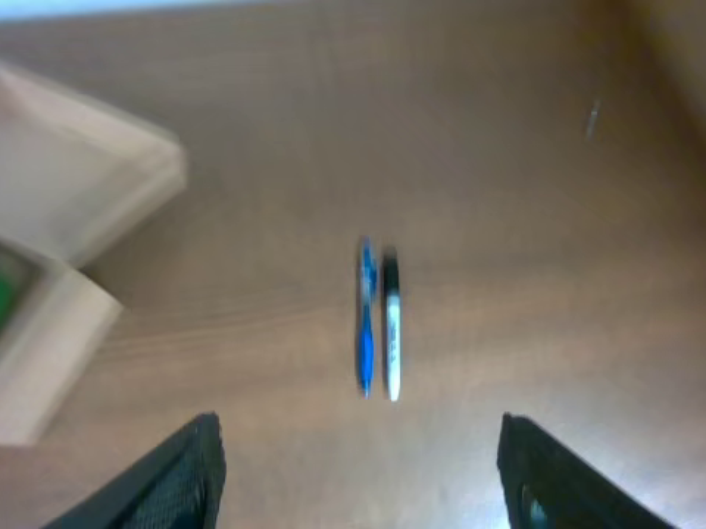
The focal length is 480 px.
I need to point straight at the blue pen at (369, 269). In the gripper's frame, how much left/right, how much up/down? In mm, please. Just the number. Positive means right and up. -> 4, -134
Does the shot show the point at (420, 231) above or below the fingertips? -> above
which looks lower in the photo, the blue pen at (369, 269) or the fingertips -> the fingertips
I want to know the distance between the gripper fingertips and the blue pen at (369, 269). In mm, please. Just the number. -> 386
